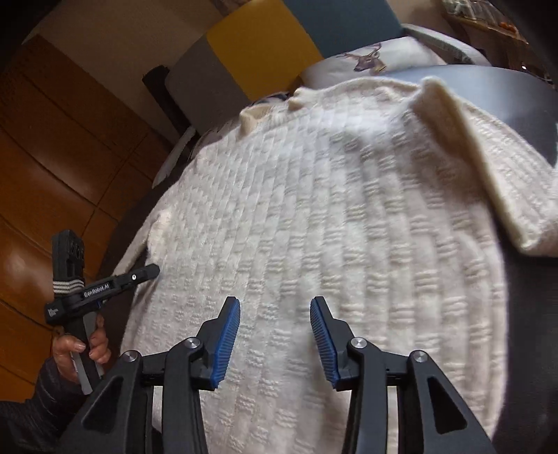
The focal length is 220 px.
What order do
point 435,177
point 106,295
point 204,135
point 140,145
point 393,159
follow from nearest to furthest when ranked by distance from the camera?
point 435,177 → point 393,159 → point 106,295 → point 204,135 → point 140,145

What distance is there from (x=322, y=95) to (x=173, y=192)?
352 mm

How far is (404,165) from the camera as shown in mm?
149

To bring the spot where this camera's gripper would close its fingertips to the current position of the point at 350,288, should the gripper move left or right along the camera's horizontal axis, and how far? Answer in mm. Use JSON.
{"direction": "right", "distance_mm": 49}

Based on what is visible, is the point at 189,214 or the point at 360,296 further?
the point at 189,214

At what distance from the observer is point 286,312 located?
0.494 feet

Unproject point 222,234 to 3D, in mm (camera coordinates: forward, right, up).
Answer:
(240, -58, 11)

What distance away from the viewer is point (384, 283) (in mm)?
121

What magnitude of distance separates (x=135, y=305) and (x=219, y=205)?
22.2 cm

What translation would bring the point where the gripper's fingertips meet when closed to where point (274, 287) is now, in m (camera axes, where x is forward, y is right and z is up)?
(0.038, -0.001, 0.002)

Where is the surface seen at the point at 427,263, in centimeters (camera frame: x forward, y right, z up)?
(10.9, 9.5, -1.2)

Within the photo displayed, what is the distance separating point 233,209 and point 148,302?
0.611ft

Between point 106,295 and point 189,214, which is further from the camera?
point 189,214

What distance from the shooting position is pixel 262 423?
112mm

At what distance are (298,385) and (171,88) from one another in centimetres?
132.5

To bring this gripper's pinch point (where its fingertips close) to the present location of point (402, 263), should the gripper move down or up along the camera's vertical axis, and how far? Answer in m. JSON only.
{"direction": "up", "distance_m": 0.024}

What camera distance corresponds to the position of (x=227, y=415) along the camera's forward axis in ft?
0.42

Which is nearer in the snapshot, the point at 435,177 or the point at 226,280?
the point at 435,177

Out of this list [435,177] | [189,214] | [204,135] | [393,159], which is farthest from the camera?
[204,135]

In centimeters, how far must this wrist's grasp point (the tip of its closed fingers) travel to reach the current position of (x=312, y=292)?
3.2

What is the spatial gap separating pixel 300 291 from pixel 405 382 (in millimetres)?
100

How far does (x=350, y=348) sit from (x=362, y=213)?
0.358ft

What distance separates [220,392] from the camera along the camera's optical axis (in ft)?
0.47

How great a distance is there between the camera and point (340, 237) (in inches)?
6.13

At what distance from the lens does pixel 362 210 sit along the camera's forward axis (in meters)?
0.16

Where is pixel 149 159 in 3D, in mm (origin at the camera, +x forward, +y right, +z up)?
(1307, -919, 621)

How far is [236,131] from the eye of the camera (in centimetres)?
36.9
